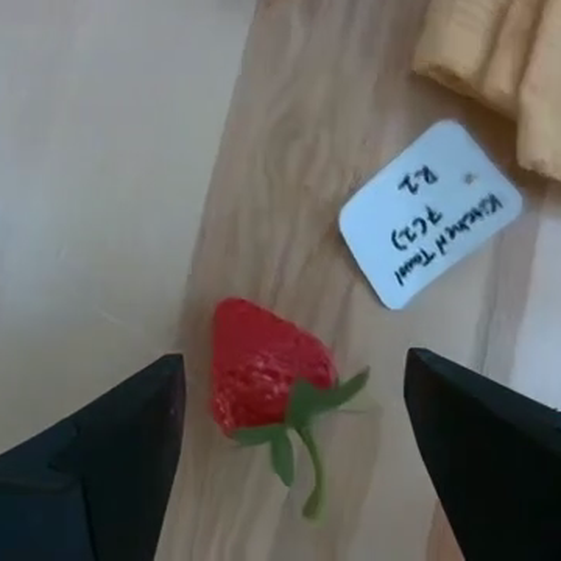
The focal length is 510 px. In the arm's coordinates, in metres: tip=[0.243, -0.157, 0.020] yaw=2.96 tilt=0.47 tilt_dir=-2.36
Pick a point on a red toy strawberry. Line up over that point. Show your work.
Red toy strawberry: at (278, 387)
Going straight down, the gripper lands at: (290, 372)
Gap right in the image: about -0.003 m
Gap up in the image: about -0.003 m
Image right, in the arm's axes = (cos(yaw), sin(yaw)) = (cos(2.96), sin(2.96)) = (-0.984, 0.181)
Image up, in the arm's axes = (-sin(yaw), cos(yaw)) = (-0.181, -0.984)
Move = gap right * image right + gap up * image up = -0.003 * (-0.984, 0.181) + (-0.003) * (-0.181, -0.984) = (0.003, 0.002) m
Goal = tip + move = (0.243, -0.157) + (0.003, 0.002) = (0.246, -0.155) m
Distance to move = sqrt(0.003^2 + 0.002^2) = 0.004 m
Lined up to begin with (within 0.02 m)? 0.004 < 0.02, so yes
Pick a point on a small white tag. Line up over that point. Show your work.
Small white tag: at (437, 203)
Going straight down, the gripper lands at: (290, 372)
Gap right in the image: about 0.055 m
Gap up in the image: about 0.045 m
Image right, in the arm's axes = (cos(yaw), sin(yaw)) = (cos(2.96), sin(2.96)) = (-0.984, 0.181)
Image up, in the arm's axes = (-sin(yaw), cos(yaw)) = (-0.181, -0.984)
Move = gap right * image right + gap up * image up = 0.055 * (-0.984, 0.181) + 0.045 * (-0.181, -0.984) = (-0.062, -0.034) m
Goal = tip + move = (0.243, -0.157) + (-0.062, -0.034) = (0.181, -0.191) m
Distance to move = sqrt((-0.062)^2 + (-0.034)^2) = 0.071 m
Lined up to begin with (within 0.02 m)? 0.071 >= 0.02, so no
